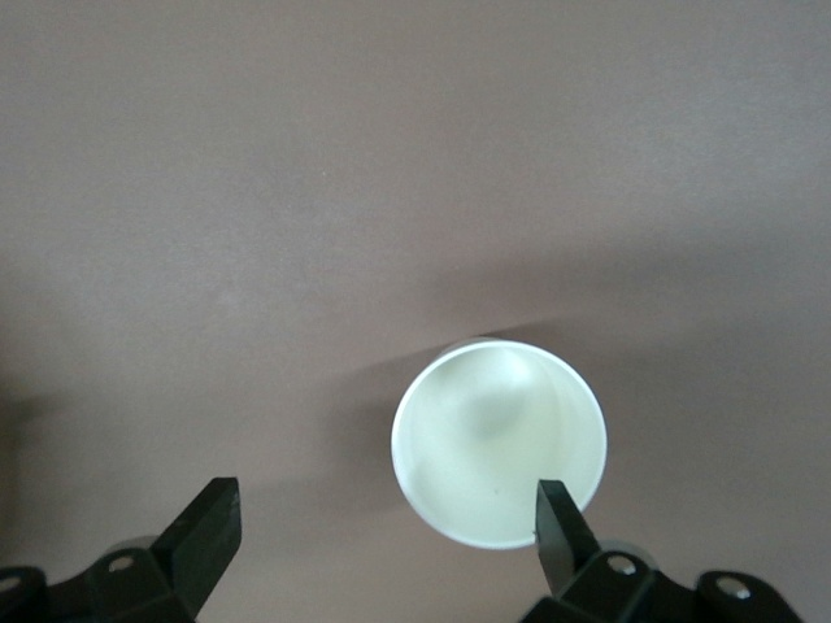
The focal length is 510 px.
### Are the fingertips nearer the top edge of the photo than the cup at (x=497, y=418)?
no

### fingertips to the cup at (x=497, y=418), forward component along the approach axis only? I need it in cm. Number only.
9.5

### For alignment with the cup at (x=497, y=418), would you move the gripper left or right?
right

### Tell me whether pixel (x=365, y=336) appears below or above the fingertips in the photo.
above

